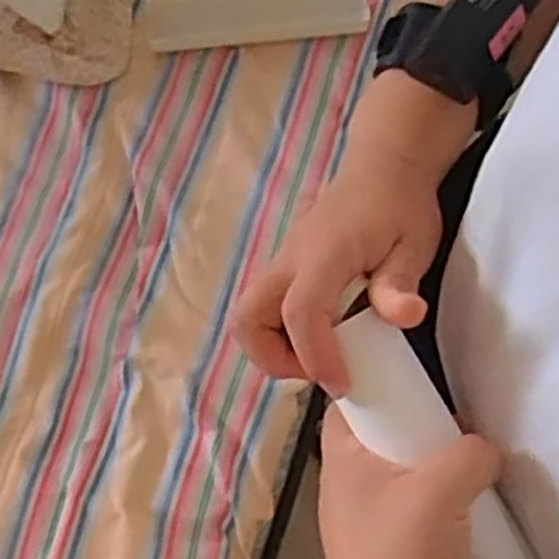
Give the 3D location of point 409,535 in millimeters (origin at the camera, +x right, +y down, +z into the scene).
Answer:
(50, 101, 341)

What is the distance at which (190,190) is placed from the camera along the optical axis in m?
0.956

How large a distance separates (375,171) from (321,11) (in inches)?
25.39

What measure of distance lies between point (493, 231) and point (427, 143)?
7.3cm

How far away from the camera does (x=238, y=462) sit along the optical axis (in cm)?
84.5

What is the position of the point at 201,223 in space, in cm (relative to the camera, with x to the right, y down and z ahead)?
(-8.6, -6.0, 93.1)

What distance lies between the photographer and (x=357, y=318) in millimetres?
376

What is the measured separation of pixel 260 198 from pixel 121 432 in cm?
28.5

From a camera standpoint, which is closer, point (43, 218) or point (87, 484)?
point (87, 484)

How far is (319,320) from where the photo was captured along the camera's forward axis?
36.4 centimetres

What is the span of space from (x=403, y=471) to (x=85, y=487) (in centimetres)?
54.6

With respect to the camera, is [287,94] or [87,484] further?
[287,94]

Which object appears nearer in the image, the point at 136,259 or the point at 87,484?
the point at 87,484

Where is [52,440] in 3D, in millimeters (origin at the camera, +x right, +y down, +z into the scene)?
(-231, 164, 860)

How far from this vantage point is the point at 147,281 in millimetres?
920

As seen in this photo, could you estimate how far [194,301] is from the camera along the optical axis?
89.5cm

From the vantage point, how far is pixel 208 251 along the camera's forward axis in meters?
0.918

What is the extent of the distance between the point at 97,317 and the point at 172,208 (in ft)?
0.481

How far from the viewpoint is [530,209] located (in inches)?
13.47

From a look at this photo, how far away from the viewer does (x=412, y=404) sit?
375mm

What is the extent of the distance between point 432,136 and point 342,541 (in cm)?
19.6
